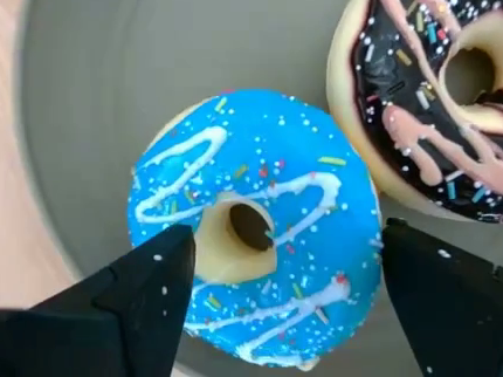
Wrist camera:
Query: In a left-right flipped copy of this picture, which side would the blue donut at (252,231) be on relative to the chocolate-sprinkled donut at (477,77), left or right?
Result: right
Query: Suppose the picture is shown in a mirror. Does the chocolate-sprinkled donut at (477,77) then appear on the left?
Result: yes
